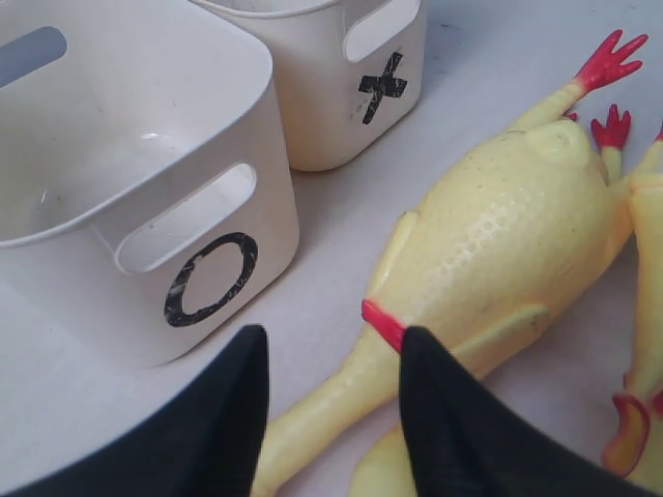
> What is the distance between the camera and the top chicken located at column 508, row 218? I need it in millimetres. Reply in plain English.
It's roughly 213mm from the lens.
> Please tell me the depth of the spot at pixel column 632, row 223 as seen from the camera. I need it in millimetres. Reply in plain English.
246mm, roughly.
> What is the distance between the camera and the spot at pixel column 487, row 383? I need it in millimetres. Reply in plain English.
It's 290mm away.
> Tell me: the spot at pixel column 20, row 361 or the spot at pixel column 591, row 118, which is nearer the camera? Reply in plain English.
the spot at pixel column 20, row 361
